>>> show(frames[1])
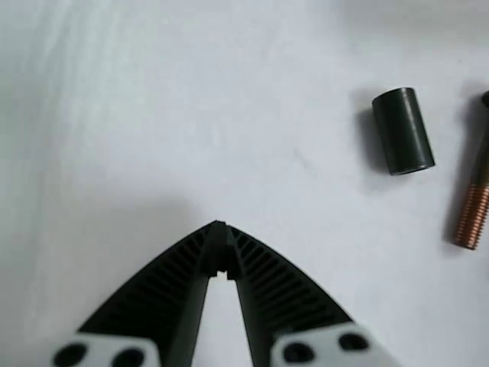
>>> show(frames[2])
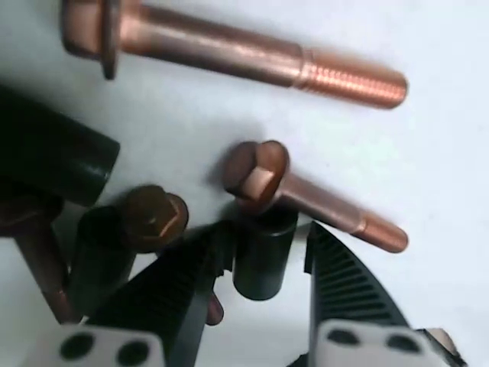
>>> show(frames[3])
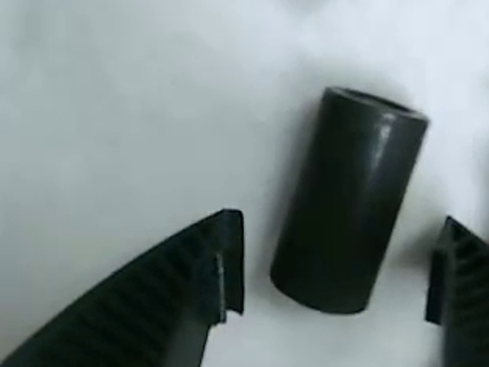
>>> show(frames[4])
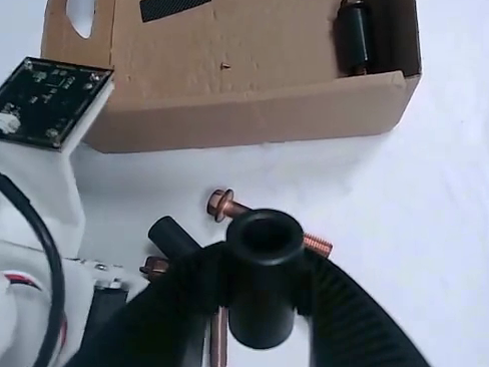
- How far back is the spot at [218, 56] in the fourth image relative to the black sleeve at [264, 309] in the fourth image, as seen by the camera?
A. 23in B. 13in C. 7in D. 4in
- C
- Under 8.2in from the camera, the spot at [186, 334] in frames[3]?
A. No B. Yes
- B
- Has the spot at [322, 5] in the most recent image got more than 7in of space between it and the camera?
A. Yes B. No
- A
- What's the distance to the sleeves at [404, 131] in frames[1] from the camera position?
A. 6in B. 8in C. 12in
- A
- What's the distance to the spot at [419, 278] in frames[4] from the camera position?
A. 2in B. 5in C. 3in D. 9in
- D
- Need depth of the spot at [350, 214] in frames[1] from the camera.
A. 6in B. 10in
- A
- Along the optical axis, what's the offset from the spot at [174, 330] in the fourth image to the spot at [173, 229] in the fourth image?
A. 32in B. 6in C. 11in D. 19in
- B
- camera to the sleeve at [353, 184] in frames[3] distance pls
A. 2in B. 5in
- B
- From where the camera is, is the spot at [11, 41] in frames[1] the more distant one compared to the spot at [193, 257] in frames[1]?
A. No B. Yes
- B
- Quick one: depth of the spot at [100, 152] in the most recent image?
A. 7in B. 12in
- B
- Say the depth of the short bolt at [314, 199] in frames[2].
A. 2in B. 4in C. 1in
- B
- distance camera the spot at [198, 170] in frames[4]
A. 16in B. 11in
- B
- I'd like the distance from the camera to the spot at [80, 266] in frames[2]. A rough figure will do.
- 4in.
